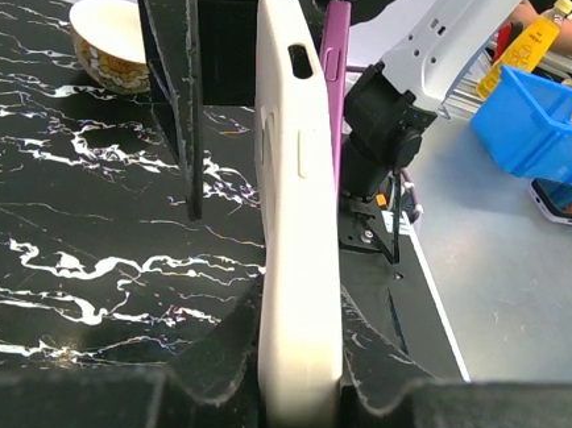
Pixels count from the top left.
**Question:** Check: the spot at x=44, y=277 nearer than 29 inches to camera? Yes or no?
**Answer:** Yes

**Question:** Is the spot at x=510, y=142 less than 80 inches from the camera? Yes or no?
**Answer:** Yes

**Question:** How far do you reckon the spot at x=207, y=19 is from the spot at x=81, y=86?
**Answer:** Roughly 15.4 inches

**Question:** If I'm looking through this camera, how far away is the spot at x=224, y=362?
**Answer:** Roughly 3.4 inches

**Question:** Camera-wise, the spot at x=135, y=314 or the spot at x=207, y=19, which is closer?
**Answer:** The spot at x=207, y=19

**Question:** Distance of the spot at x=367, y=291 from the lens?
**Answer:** Roughly 20.1 inches

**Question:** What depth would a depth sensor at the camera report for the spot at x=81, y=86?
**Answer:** Roughly 21.8 inches

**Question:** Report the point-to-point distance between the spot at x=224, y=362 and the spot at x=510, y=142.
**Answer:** Roughly 32.8 inches

